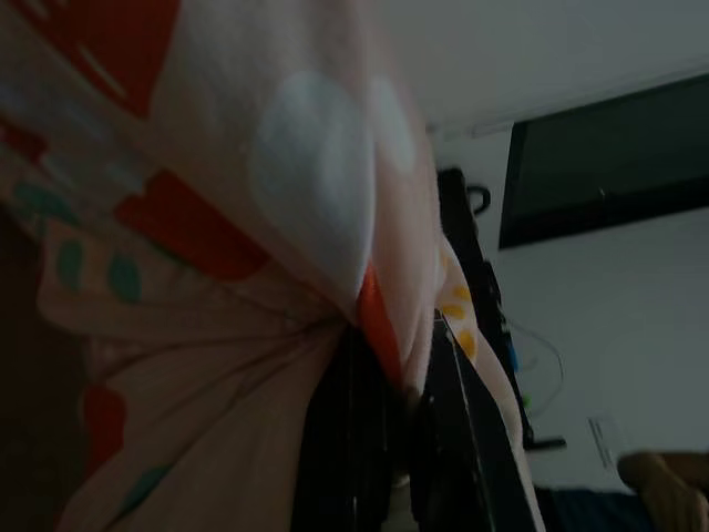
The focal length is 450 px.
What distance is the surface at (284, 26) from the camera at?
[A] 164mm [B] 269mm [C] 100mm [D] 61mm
D

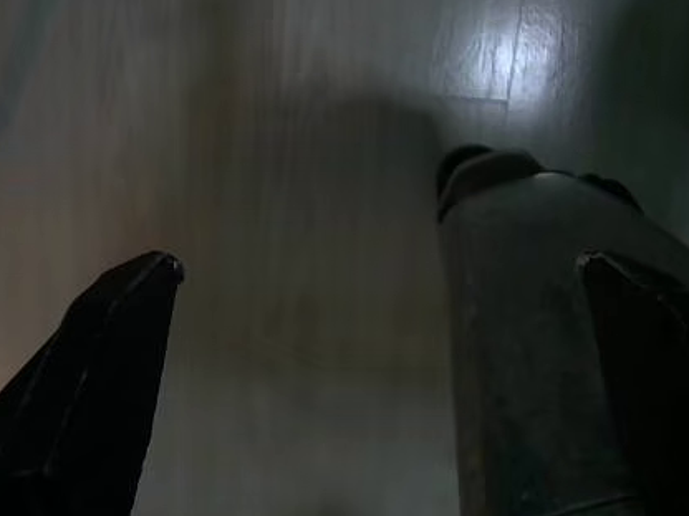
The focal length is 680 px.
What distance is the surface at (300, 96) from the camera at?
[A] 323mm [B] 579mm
B

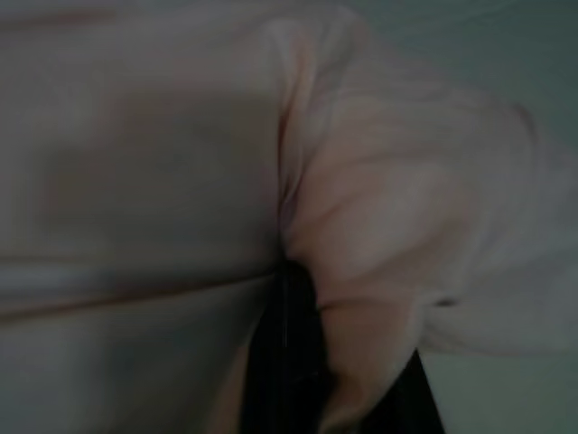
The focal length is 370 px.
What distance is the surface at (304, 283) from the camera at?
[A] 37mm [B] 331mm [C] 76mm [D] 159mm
C

